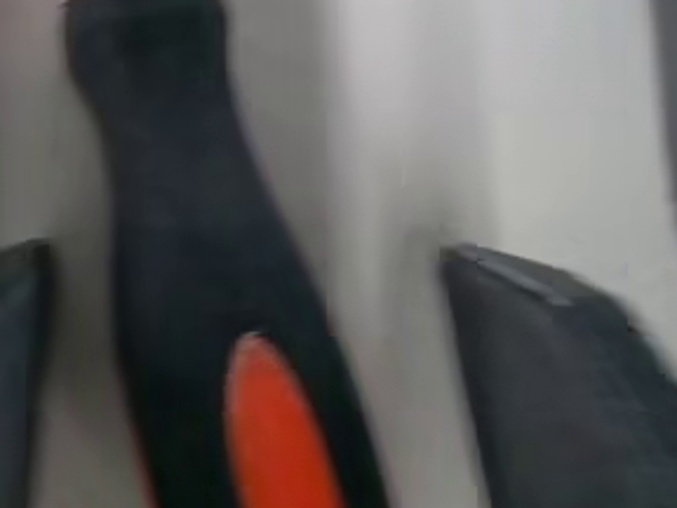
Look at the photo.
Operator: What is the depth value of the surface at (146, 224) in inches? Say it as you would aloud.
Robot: four inches
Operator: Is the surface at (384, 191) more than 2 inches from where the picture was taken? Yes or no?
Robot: yes
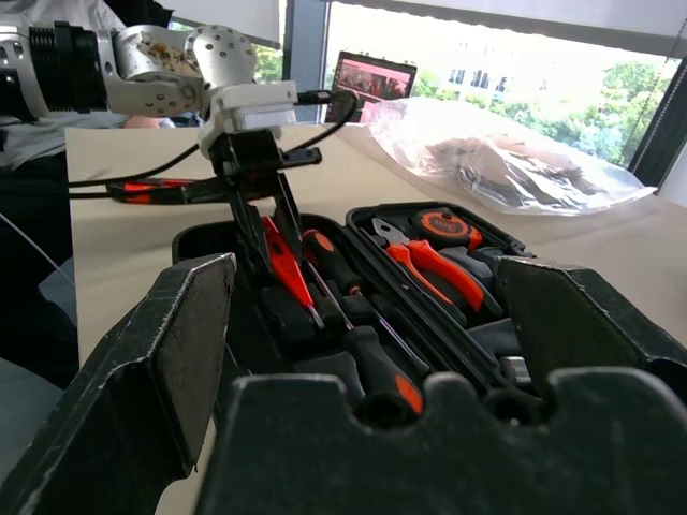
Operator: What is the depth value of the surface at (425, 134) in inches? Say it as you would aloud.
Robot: twenty-five inches
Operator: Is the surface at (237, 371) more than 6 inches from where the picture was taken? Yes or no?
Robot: yes
